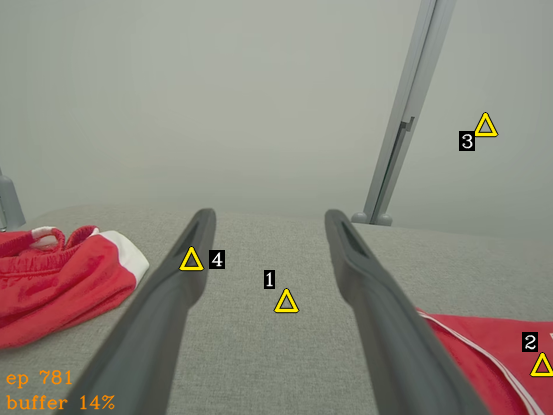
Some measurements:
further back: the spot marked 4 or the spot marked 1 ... spot marked 1
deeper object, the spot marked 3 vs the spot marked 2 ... spot marked 3
